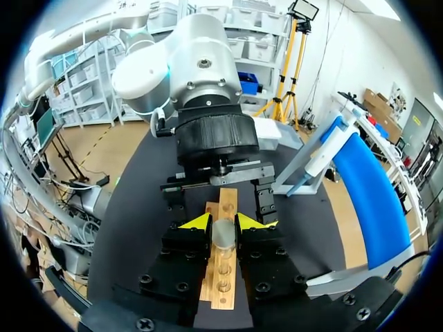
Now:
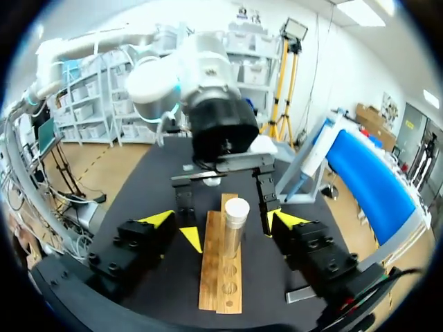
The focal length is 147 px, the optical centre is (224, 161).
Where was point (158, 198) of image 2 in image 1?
[158, 187]
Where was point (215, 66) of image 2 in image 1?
[210, 56]
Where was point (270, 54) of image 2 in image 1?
[277, 32]
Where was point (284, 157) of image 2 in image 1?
[288, 143]
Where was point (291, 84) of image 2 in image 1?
[299, 62]
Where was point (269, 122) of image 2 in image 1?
[274, 99]
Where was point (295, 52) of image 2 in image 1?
[304, 32]
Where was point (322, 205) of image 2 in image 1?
[323, 196]
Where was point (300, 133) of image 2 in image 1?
[305, 111]
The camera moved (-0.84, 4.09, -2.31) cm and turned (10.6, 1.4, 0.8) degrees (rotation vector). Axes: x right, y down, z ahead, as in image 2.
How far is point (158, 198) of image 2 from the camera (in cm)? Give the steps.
In image 1: (158, 187)
Lens distortion: too large to triangulate
Estimated depth ≈ 38.7 cm
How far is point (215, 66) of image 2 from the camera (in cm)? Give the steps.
In image 1: (210, 56)
Lens distortion: too large to triangulate
Estimated depth ≈ 18.5 cm
